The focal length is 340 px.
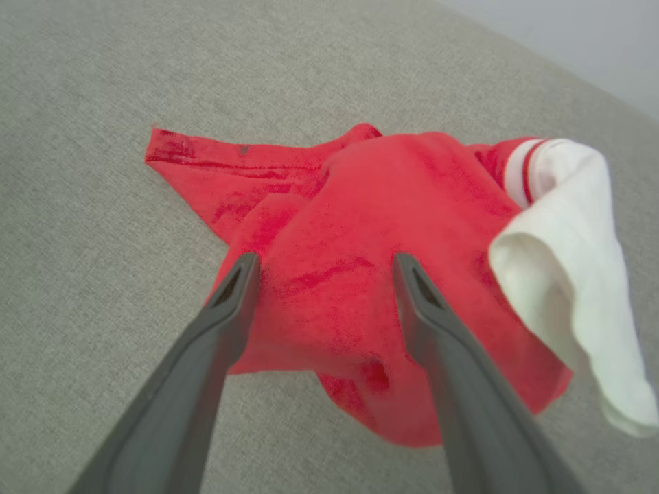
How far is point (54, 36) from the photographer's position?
23.5cm

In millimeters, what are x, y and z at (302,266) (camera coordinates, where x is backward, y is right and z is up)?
(-112, -9, -6)

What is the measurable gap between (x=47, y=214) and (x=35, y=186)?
22 millimetres

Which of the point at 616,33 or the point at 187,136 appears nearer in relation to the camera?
the point at 187,136

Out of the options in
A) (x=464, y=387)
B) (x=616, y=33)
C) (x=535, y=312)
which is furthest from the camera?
(x=616, y=33)

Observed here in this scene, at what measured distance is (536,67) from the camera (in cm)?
29.9

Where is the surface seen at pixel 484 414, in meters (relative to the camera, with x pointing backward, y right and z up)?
(-0.061, 0.028, -0.030)

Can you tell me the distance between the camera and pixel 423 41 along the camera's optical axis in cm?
28.5

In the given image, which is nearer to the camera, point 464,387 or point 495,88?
point 464,387

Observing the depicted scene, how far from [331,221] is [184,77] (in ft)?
0.62

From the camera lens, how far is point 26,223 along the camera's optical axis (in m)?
0.19

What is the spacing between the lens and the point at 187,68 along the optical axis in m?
0.23

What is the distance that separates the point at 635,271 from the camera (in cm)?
21.0

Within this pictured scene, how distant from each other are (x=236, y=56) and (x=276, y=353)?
224 mm

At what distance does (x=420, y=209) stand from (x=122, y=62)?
0.24 meters

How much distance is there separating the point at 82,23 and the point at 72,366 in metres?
0.25

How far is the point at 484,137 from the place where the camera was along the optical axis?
0.24 m

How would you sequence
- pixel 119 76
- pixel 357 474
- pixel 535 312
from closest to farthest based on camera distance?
pixel 535 312 → pixel 357 474 → pixel 119 76

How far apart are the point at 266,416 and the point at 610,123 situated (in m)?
0.34

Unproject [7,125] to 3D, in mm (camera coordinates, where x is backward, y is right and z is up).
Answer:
(-205, -210, 80)

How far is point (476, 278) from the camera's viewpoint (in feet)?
0.37

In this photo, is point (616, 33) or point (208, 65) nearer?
point (208, 65)

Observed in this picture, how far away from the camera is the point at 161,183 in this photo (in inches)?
7.80
